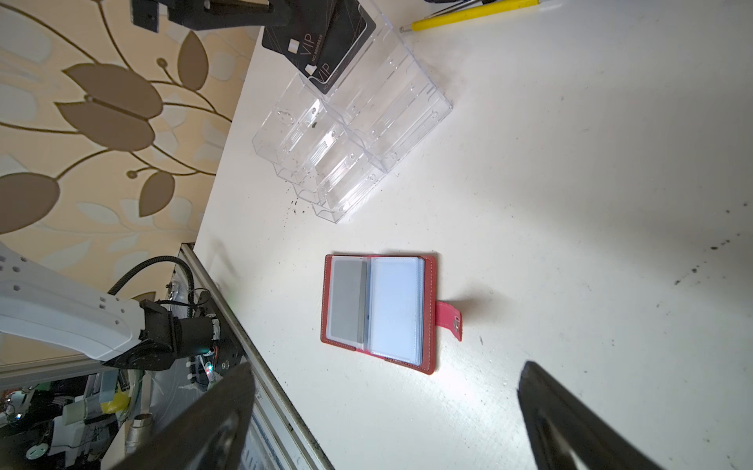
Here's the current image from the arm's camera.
(1) How much lateral travel brings the tool tip in line with the stowed VIP card at (351, 23) (cm)?
Solution: left 3.1
(2) How much lateral travel brings the tool tip in line with the red card holder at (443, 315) (cm)?
Solution: right 5.5
(3) What's the remaining forward stroke to the stowed VIP card at (351, 23) (cm)? Just the number.
Solution: 23.4
